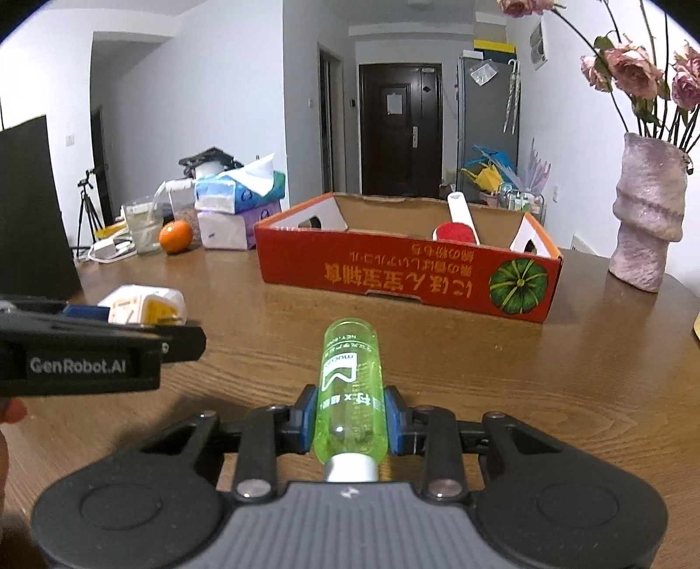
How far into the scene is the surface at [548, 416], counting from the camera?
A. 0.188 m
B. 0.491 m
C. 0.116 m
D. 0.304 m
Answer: A. 0.188 m
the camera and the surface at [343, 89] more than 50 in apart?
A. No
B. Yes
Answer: B. Yes
